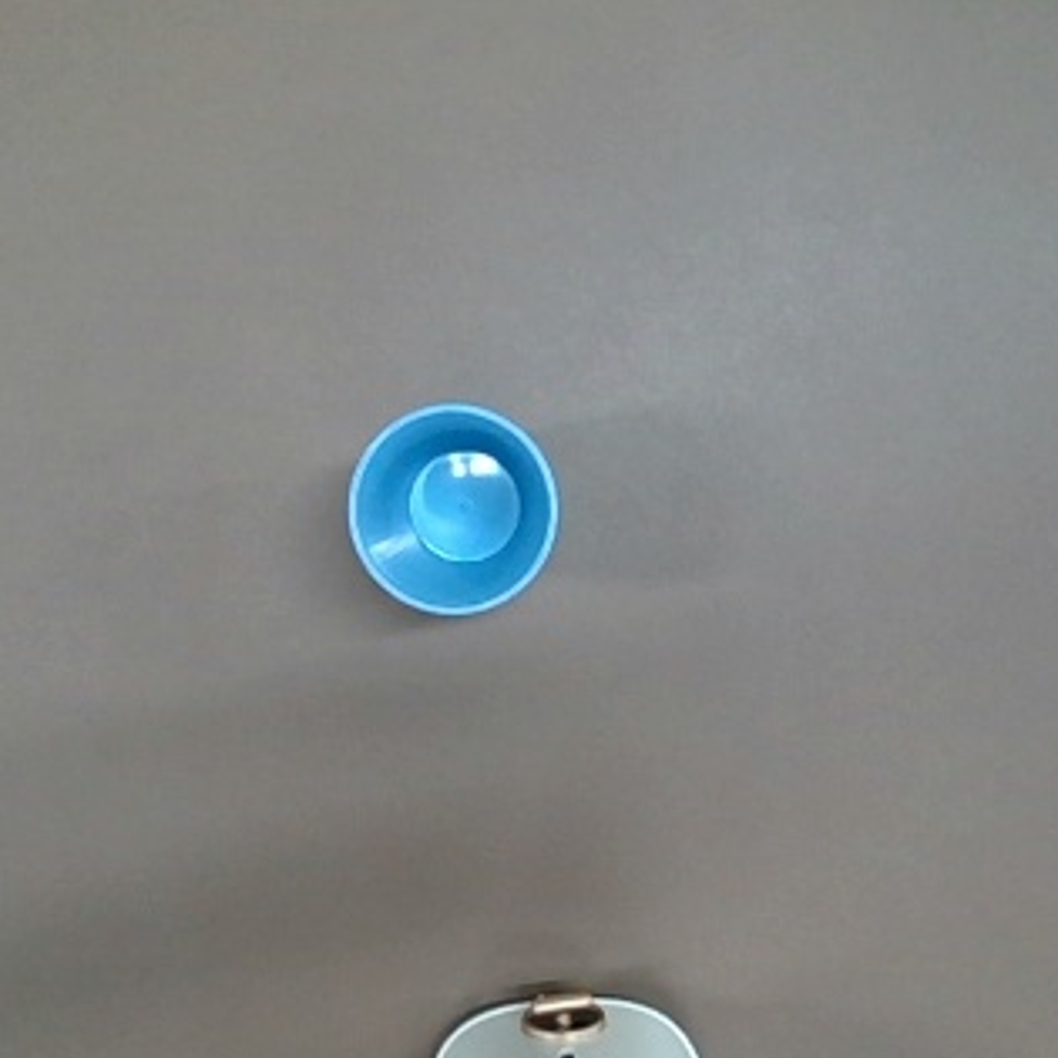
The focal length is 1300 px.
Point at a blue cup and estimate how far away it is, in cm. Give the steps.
Pixel: (455, 492)
Edges: (350, 510), (555, 510)
Span in pixels = 555 - 350 = 205 px
True span ~ 8.8 cm
Depth = focal length * true span / span in pixels = 1300 * 8.8 / 205 = 55.8 cm
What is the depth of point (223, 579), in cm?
62.6
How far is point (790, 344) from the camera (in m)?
0.605
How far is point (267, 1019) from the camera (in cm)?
65.5
